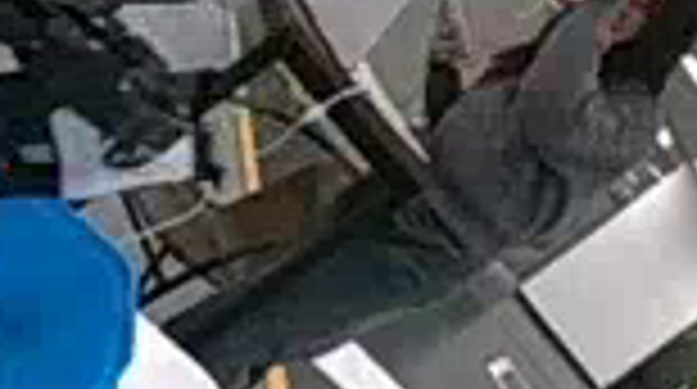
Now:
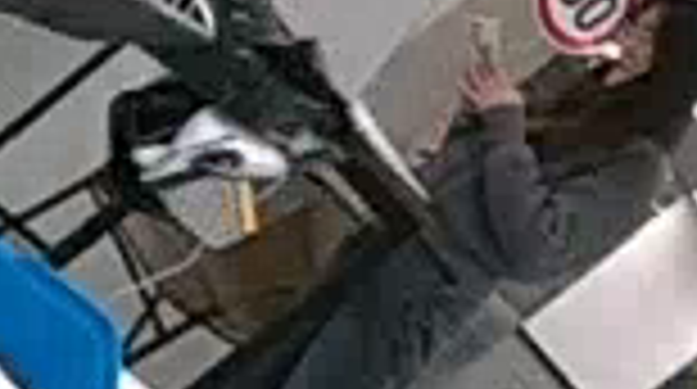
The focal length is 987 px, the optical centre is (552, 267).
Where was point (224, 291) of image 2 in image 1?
[226, 243]
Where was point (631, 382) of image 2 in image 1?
[626, 347]
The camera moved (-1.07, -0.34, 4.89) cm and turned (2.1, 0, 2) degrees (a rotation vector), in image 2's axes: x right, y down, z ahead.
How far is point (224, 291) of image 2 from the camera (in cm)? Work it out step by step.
In image 1: (226, 243)
Lens distortion: small
Without the rotation = (226, 243) rotated by (-2.1, 0, -2) degrees = (226, 291)
Shift in x = 226 - 224 = 2 px, too small to triangulate
Depth: about 208.2 cm
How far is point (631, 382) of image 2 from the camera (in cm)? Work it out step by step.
In image 1: (626, 347)
Lens distortion: small
Without the rotation = (626, 347) rotated by (-2.1, 0, -2) degrees = (630, 381)
Shift in x = 630 - 631 = -1 px, too small to triangulate
Depth: about 821.8 cm
